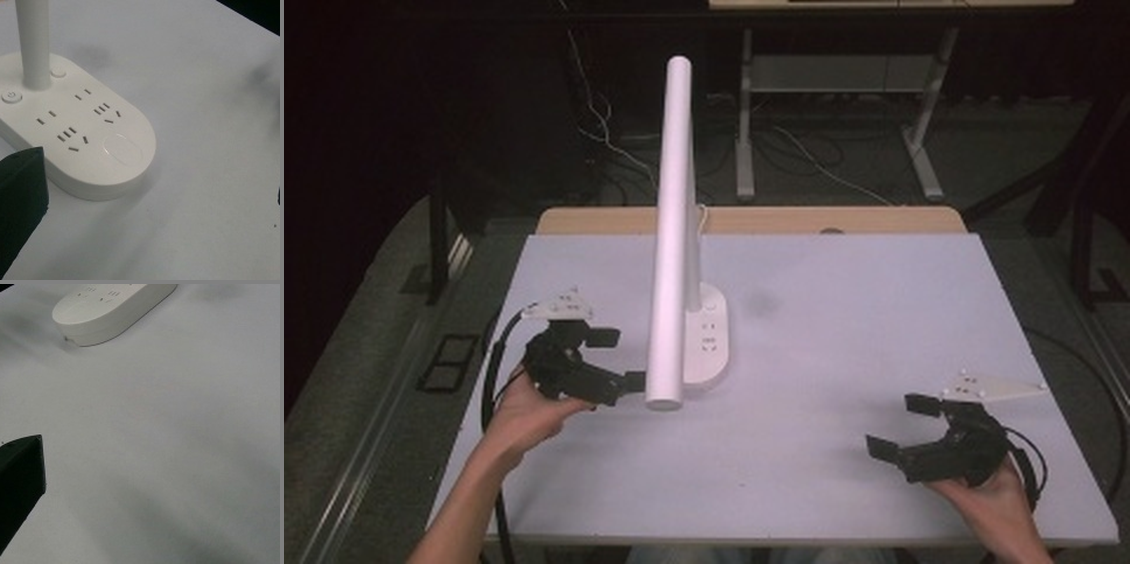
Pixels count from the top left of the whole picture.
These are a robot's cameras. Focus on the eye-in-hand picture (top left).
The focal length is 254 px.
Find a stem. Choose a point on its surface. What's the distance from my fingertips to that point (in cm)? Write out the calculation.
Where the fingertips would meet: pixel (161, 157), depth: about 11.4 cm
Stem: pixel (35, 40), depth: about 19.1 cm
Ahead = object depth - fingertip depth = 19.1 - 11.4 = 7.7 cm
Right of the fingertips: about -8.9 cm
Down from the fingertips: about -8.3 cm
Distance = sqrt(ahead^2 + right^2 + down^2) = sqrt(7.7^2 + (-8.9)^2 + (-8.3)^2) = 14.4 cm
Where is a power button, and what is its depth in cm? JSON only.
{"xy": [10, 97], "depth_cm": 21.5}
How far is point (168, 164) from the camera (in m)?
0.257
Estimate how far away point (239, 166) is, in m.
0.280
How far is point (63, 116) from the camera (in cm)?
22.1
